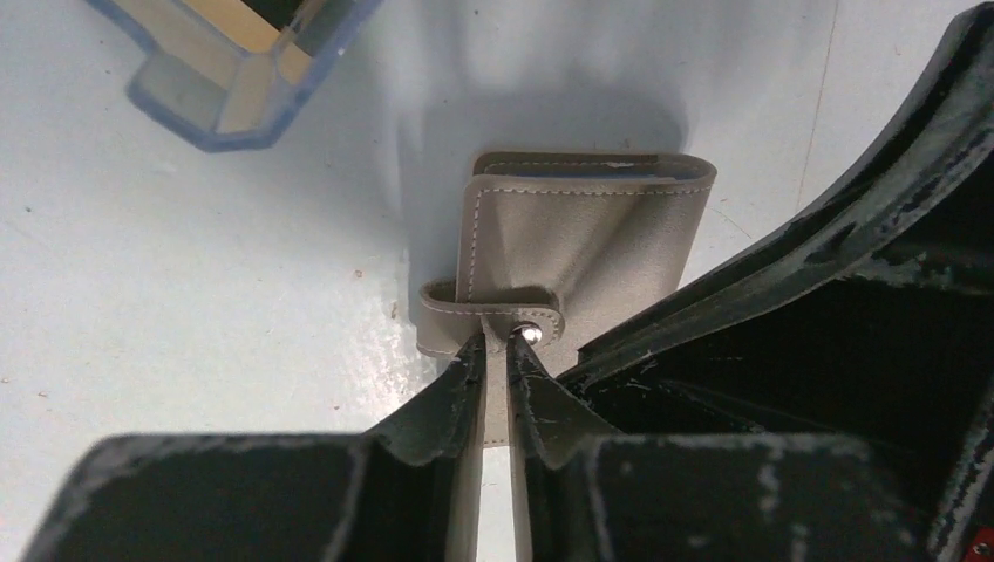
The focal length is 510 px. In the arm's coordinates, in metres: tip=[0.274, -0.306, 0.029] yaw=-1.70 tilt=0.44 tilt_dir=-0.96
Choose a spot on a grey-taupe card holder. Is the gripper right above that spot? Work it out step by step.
Grey-taupe card holder: pixel (581, 221)
Going straight down, the gripper lands at: (475, 307)
Error right in the picture ≈ 0.027 m
Error up in the picture ≈ 0.035 m
Picture right, in the arm's axes = (cos(yaw), sin(yaw)) = (cos(-1.70), sin(-1.70)) = (-0.129, -0.992)
Picture up, in the arm's axes = (-sin(yaw), cos(yaw)) = (0.992, -0.129)
Move = error right · picture right + error up · picture up = 0.027 · (-0.129, -0.992) + 0.035 · (0.992, -0.129) = (0.031, -0.031) m
Target = tip + move = (0.274, -0.306) + (0.031, -0.031) = (0.305, -0.337) m
Length of the move = √(0.031² + (-0.031)²) = 0.044 m
Lined up (within 0.02 m)? 0.044 ≥ 0.02, so no
